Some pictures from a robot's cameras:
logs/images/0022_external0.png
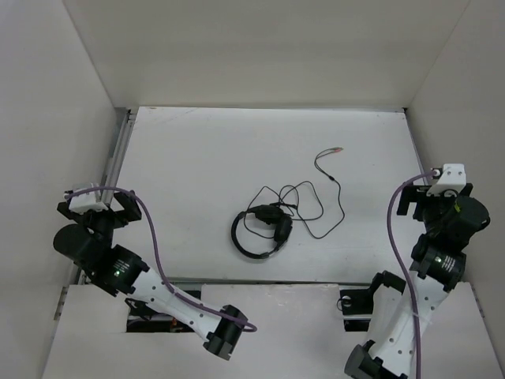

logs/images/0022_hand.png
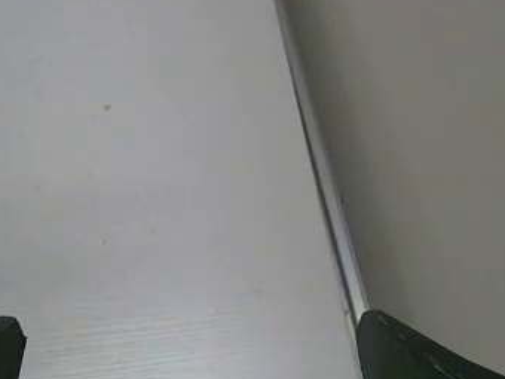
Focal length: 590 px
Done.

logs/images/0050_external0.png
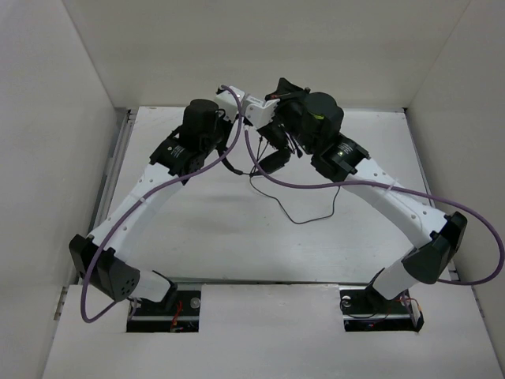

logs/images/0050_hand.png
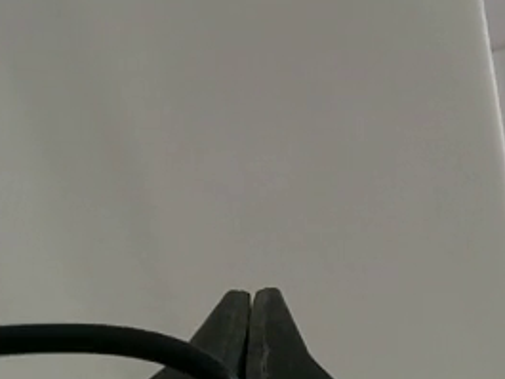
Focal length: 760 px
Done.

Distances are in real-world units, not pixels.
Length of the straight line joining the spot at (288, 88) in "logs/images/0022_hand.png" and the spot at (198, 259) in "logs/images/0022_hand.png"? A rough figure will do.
0.19 m
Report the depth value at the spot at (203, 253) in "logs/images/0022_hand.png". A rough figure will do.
0.45 m
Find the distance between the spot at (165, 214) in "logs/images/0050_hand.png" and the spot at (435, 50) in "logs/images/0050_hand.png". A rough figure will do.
0.22 m
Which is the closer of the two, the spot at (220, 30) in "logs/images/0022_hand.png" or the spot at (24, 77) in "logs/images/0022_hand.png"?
The spot at (24, 77) in "logs/images/0022_hand.png"
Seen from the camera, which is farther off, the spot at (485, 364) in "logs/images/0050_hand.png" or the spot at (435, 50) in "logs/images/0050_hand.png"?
The spot at (485, 364) in "logs/images/0050_hand.png"
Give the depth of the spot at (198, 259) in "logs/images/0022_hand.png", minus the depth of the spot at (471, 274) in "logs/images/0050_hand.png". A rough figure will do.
-0.10 m
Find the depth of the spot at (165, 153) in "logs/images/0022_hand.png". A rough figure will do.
0.48 m
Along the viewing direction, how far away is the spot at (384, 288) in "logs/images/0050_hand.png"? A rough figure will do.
0.55 m
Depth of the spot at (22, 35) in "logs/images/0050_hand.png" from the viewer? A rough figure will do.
0.51 m
